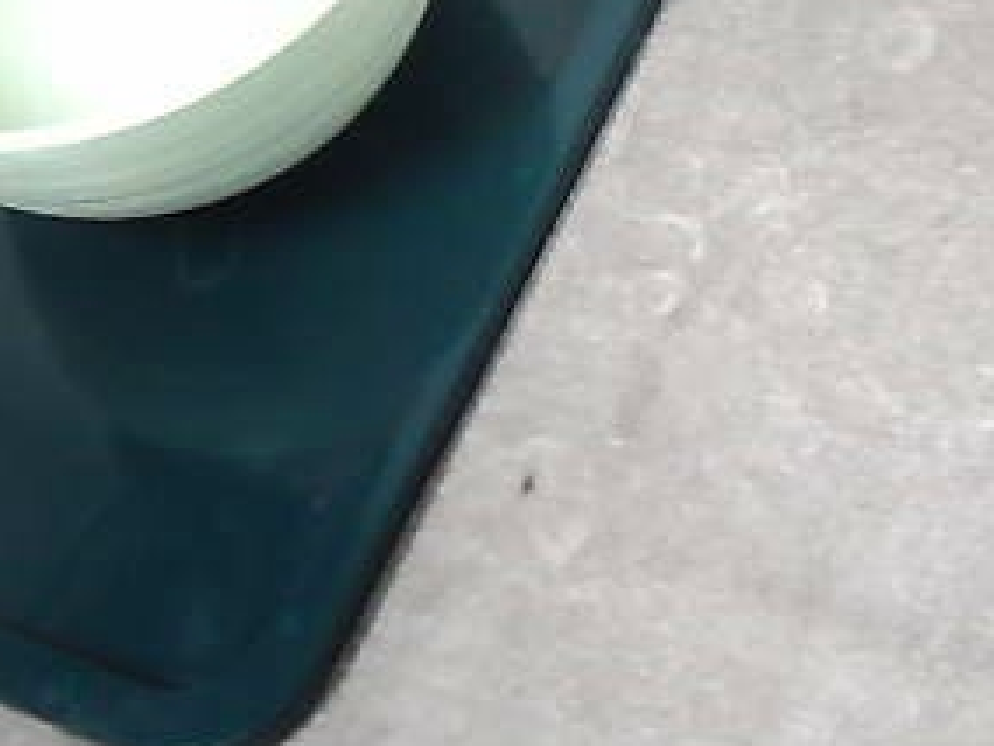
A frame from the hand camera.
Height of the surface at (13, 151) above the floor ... 6.1 cm
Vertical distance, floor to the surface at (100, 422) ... 0.0 cm
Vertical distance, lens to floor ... 25.8 cm
